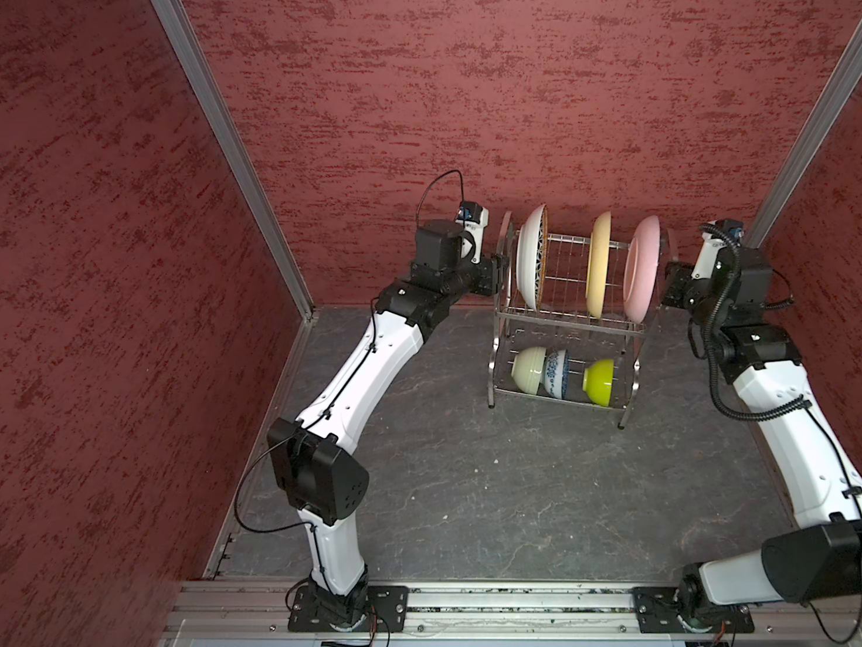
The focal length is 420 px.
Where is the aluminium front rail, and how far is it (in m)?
(452, 626), 0.745 m
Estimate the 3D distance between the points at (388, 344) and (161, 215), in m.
0.52
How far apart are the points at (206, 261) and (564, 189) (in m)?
0.77
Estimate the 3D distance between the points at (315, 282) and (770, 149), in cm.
115.9
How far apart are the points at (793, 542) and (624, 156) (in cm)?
77.3
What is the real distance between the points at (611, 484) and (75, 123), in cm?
106.6
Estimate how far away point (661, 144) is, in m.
0.89
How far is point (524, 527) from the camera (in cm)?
85.2
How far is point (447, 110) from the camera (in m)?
0.84
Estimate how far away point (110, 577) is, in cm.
63.0
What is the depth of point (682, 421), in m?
1.00
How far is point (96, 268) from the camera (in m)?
0.60
